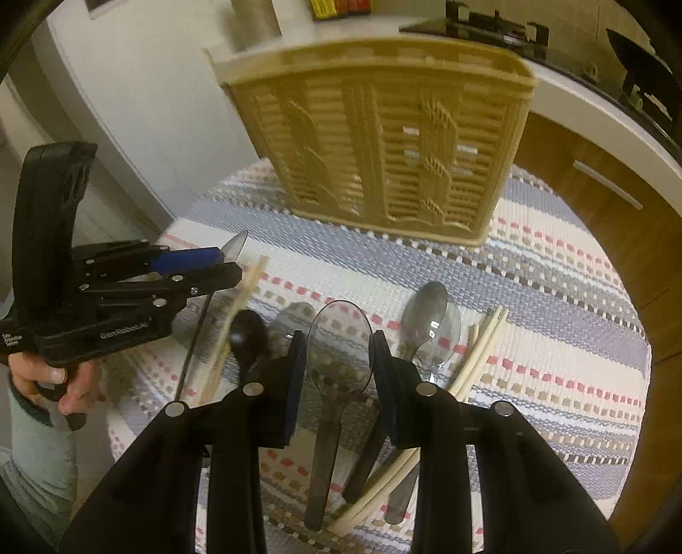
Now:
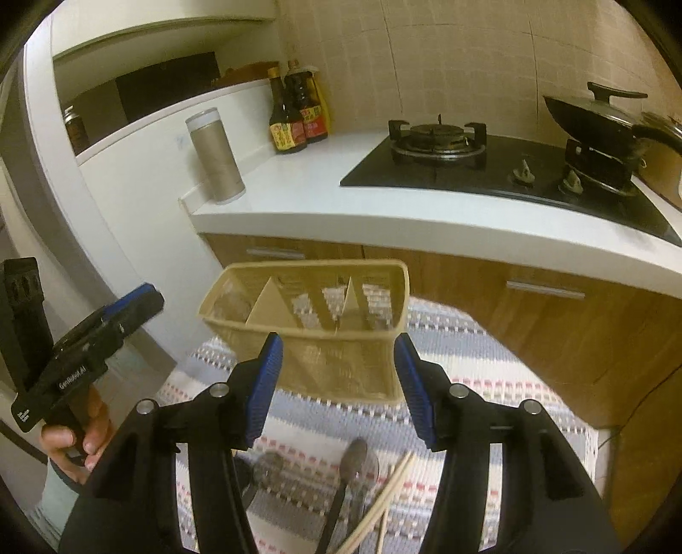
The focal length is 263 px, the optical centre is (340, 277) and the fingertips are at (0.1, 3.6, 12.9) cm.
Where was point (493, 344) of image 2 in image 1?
[567, 209]
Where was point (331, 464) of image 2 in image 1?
[389, 321]
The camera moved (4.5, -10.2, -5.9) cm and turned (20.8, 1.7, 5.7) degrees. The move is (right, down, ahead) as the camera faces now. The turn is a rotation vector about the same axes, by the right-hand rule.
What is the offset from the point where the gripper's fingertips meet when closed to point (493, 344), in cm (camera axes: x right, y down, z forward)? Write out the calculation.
Match in image 1: (567, 209)
Lens distortion: too large to triangulate
Depth by eye ≈ 27.3 cm
Right of the camera ≈ 18.6 cm
Down from the camera ≈ 8.1 cm
From the fingertips = (right, down, depth) - fingertips = (18.6, 8.1, 27.3) - (0.1, 3.6, 12.9) = (18.5, 4.5, 14.4) cm
Would closing now pinch that exact spot? no
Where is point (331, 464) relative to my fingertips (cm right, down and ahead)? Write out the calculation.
Match in image 1: (389, 321)
Lens distortion: significant, but it mostly cancels in the depth
With the camera's turn undone = (389, 321) rotated by (-20.8, -1.7, -5.7) degrees = (397, 424)
Disparity in x = 397 - 331 = 66 px
Pixels from centre = 397 - 340 = 57 px
Depth = (focal length · move right - pixels from centre · move ahead) / disparity = (263 · 4.5 - 57 · (-5.9)) / 66 = (1183.5 - (-336.3)) / 66 = 1519.8 / 66 = 23.0 cm
Right of the camera ≈ -1.0 cm
Down from the camera ≈ 20.1 cm
From the fingertips = (right, down, depth) - fingertips = (-1.0, 20.1, 23.0) - (0.1, 3.6, 12.9) = (-1.1, 16.5, 10.1) cm
Would closing now pinch that exact spot? no
